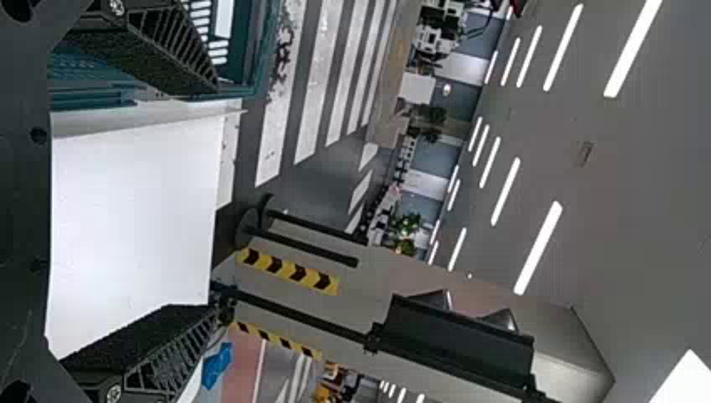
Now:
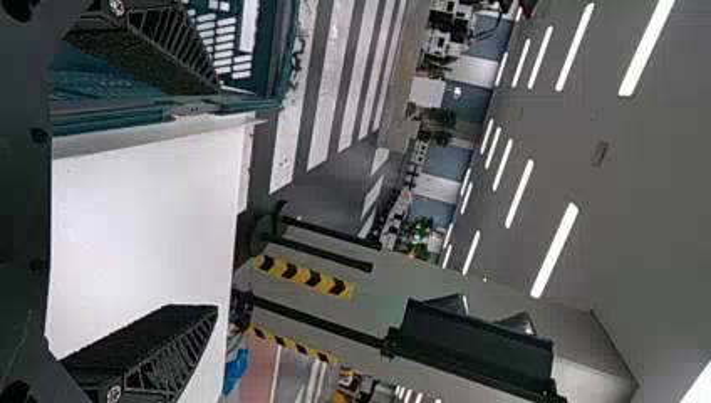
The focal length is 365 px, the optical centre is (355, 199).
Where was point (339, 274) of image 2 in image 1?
[325, 269]
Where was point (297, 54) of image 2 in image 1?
[285, 46]
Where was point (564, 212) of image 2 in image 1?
[548, 211]
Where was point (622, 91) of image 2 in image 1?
[607, 92]
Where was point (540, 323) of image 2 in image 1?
[522, 319]
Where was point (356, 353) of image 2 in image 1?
[340, 348]
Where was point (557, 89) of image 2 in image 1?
[545, 89]
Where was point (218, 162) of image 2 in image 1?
[196, 152]
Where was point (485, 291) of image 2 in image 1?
[470, 287]
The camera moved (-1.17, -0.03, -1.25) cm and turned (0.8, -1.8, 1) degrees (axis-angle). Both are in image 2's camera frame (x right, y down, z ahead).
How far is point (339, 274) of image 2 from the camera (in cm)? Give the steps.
In image 1: (325, 269)
Lens distortion: small
Without the rotation = (325, 269) rotated by (-0.8, 1.8, -1) degrees = (338, 275)
Shift in x = 338 − 339 = -1 px, too small to triangulate
Depth by eye ≈ 284.5 cm
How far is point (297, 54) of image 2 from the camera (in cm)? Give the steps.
In image 1: (285, 46)
Lens distortion: small
Without the rotation = (285, 46) rotated by (-0.8, 1.8, -1) degrees = (295, 54)
Shift in x = 295 − 297 = -2 px, too small to triangulate
Depth by eye ≈ 254.5 cm
